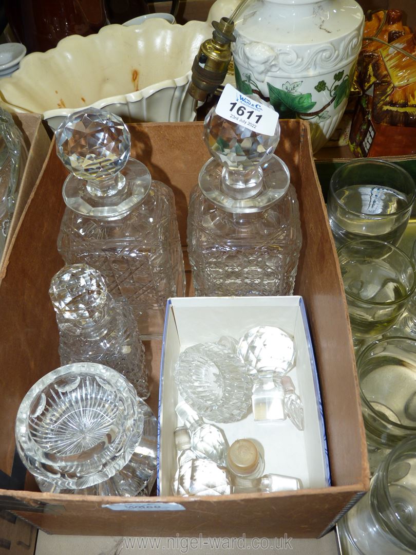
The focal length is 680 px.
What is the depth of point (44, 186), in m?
0.580
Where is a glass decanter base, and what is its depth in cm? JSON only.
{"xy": [243, 247], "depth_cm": 55.8}
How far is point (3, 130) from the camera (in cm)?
58.5
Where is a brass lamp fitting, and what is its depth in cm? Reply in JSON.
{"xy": [212, 60], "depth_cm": 57.5}
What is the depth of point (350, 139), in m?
0.739
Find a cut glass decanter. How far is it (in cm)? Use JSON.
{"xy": [118, 216], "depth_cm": 53.8}
